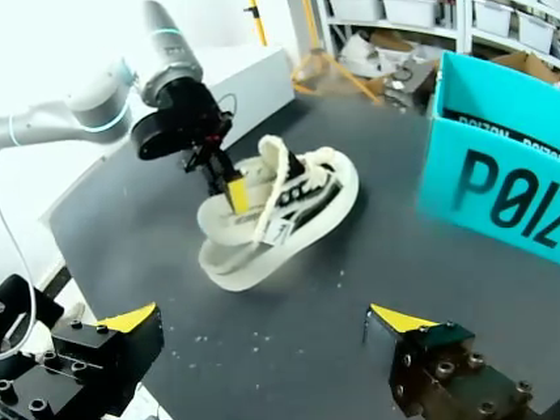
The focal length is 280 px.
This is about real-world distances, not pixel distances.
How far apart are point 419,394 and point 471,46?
2.385 meters

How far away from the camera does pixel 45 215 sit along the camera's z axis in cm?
93.4

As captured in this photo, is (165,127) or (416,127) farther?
(416,127)

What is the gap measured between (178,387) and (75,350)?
10.79 inches

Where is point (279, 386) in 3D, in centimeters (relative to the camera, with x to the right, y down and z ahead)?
(0.1, 18.8, 25.2)

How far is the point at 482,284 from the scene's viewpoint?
271mm

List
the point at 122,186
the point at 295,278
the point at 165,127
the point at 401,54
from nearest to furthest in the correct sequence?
the point at 165,127
the point at 295,278
the point at 122,186
the point at 401,54

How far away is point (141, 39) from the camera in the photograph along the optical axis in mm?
292

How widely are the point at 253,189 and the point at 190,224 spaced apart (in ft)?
0.521

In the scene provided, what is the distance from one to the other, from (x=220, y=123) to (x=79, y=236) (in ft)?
1.463

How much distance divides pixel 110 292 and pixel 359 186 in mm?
438

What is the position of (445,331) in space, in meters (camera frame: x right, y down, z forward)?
(0.059, 0.042, 0.077)

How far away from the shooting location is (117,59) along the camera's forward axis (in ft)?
0.987

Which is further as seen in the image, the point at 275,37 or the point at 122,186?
the point at 275,37

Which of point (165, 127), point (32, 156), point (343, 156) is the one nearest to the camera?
point (165, 127)

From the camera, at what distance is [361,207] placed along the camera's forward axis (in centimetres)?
39.4

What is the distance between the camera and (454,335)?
73 mm

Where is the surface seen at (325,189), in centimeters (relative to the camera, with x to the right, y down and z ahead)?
(5.8, -2.7, 35.4)

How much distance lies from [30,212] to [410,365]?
184.8 centimetres

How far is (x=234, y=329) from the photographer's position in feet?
1.008

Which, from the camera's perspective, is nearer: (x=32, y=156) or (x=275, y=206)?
(x=275, y=206)

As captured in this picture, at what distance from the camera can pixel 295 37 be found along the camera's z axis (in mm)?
2008

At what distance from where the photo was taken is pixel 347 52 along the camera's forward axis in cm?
225.2
